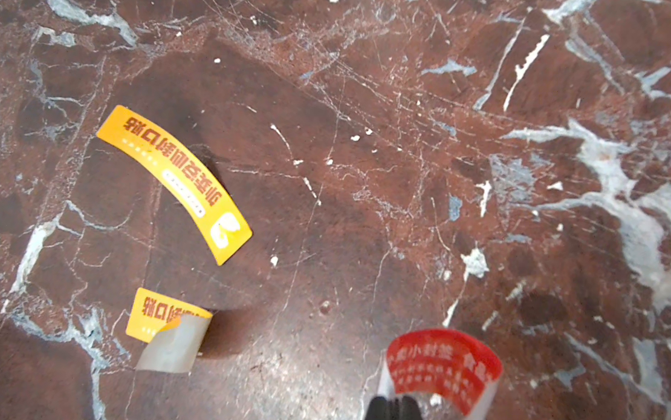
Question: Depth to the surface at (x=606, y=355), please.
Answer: Approximately 12.5 cm.

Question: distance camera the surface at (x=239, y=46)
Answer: That's 20.2 cm.

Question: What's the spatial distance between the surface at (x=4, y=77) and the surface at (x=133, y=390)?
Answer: Roughly 19.7 cm in a straight line.

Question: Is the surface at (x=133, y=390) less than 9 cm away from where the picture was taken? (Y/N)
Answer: N.

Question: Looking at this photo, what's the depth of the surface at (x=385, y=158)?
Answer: About 16.4 cm from the camera.

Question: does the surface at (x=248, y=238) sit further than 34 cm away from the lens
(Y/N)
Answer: N.

